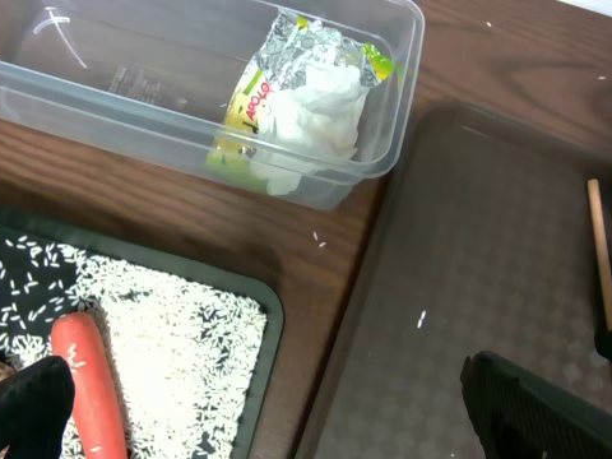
Question: Tell which is farther away: the spot at 580,105 or the spot at 472,323.
Answer: Of the spot at 580,105 and the spot at 472,323, the more remote from the camera is the spot at 580,105.

Question: Less than 40 cm from the camera: is that where the spot at 10,241 is?
Answer: Yes

Question: whether the spot at 385,140 is farther from the viewer than the spot at 580,409
Answer: Yes

Question: Straight-line distance, the spot at 580,105 to the spot at 472,323?
Answer: distance from the spot at 580,105 to the spot at 472,323 is roughly 23.7 cm

Question: Let me know the depth of the spot at 486,374.
Answer: The spot at 486,374 has a depth from the camera of 9.2 cm.

Question: Checking: how far is the spot at 13,219 from my camera right now?
Answer: From the lens, the spot at 13,219 is about 27.7 cm away.

Question: Between the spot at 580,409 and the spot at 385,140, what's the distance?
Answer: The spot at 385,140 lies at a distance from the spot at 580,409 of about 20.1 cm.

